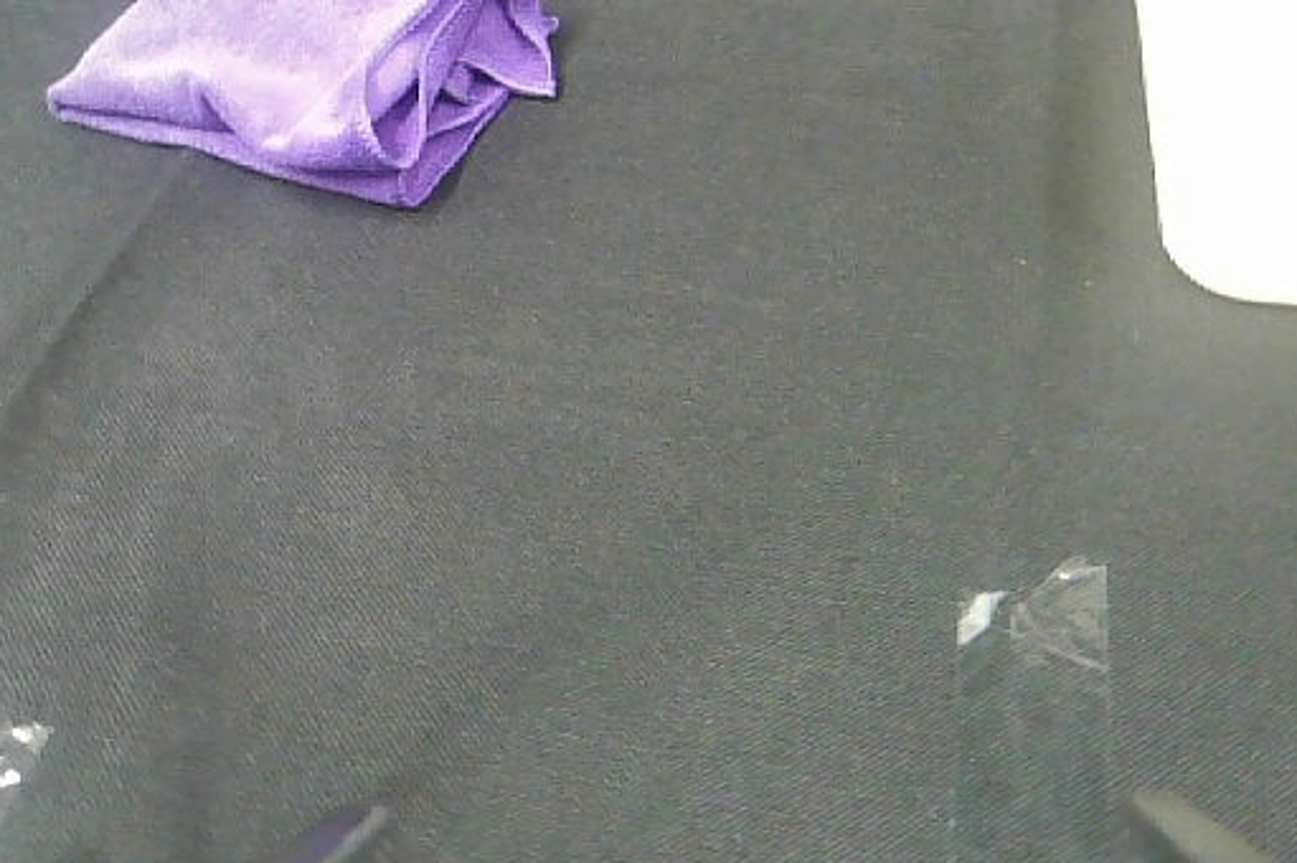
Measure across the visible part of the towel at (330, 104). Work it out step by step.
True span ≈ 17.8 cm
Edges: (49, 104), (506, 104)
Span in pixels = 506 - 49 = 457 px
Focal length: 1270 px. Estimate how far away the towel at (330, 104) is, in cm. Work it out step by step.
Distance = focal length × true span / span in pixels = 1270 × 17.8 / 457 = 49.5 cm
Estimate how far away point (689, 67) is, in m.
0.53
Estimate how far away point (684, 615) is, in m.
0.38
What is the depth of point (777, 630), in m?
0.38
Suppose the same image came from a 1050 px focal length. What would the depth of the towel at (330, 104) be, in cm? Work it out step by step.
Distance = focal length × true span / span in pixels = 1050 × 17.8 / 457 = 40.9 cm
